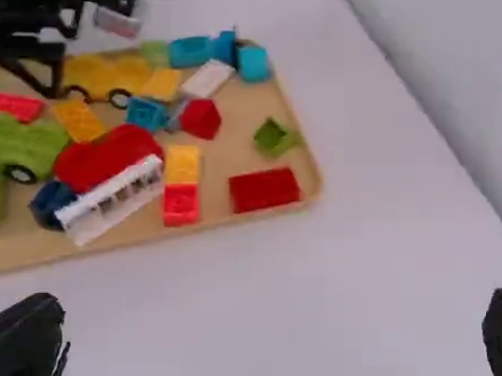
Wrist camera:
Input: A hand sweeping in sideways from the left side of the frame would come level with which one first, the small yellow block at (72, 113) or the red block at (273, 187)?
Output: the small yellow block
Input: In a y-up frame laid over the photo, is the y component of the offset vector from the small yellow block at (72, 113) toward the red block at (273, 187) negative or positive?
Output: negative
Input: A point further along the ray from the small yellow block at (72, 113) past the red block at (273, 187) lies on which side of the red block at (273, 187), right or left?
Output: right
